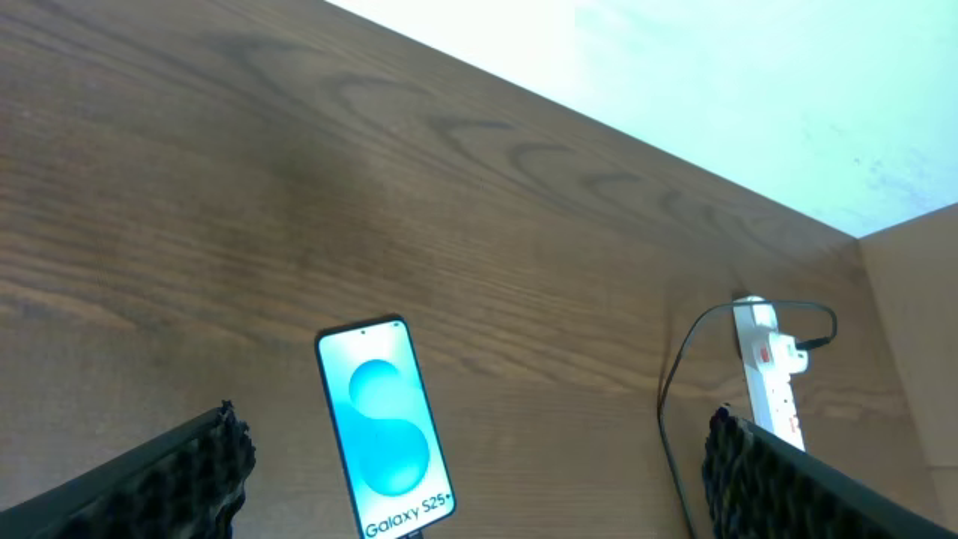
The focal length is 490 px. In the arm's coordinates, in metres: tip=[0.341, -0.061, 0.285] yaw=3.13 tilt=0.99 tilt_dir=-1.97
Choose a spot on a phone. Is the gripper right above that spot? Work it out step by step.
Phone: at (391, 449)
Going straight down, the gripper lands at: (264, 475)
Gap right in the picture ≈ 0.085 m
Gap up in the picture ≈ 0.020 m
Picture right, in the arm's axes = (cos(yaw), sin(yaw)) = (cos(3.13), sin(3.13)) = (-1.000, 0.012)
Picture up, in the arm's axes = (-sin(yaw), cos(yaw)) = (-0.012, -1.000)
Move = gap right × picture right + gap up × picture up = 0.085 × (-1.000, 0.012) + 0.020 × (-0.012, -1.000) = (-0.085, -0.019) m
New position = tip + move = (0.341, -0.061) + (-0.085, -0.019) = (0.256, -0.080) m
Length of the move = √((-0.085)² + (-0.019)²) = 0.087 m
Lined up (within 0.02 m)? 0.087 ≥ 0.02, so no
